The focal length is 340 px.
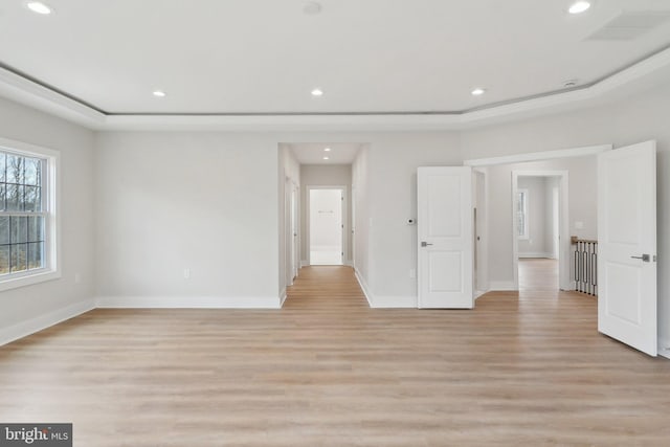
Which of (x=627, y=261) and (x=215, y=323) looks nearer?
(x=627, y=261)

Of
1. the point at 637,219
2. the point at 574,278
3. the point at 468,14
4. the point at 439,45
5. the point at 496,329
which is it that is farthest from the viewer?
the point at 574,278

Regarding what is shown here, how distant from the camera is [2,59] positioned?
3.01 m

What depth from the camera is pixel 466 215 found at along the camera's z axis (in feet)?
15.8

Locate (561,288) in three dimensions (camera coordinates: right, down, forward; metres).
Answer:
(4.10, 1.17, 6.24)

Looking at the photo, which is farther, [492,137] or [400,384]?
[492,137]

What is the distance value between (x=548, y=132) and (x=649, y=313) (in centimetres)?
227

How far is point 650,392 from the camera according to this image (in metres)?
2.55

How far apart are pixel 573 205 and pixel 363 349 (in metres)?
5.21

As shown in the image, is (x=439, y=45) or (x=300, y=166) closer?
(x=439, y=45)

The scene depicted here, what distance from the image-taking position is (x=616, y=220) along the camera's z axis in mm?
3568

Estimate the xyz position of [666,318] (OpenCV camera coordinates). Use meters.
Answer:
(3.10, 0.89, 3.23)

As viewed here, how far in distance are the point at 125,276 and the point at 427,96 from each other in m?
4.77

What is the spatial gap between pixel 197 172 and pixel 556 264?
9.48 metres

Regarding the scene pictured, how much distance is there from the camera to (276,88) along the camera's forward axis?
3689 mm

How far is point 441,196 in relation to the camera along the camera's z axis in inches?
191

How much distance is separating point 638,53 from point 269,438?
413 cm

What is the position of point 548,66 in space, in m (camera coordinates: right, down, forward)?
(1.97, -1.45, 3.19)

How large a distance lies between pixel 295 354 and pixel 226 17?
2.85m

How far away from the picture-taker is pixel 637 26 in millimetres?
2508

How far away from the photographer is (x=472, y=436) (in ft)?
6.72

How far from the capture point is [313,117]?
453cm

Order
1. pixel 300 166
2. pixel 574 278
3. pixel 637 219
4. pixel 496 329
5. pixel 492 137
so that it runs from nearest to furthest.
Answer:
pixel 637 219 → pixel 496 329 → pixel 492 137 → pixel 574 278 → pixel 300 166
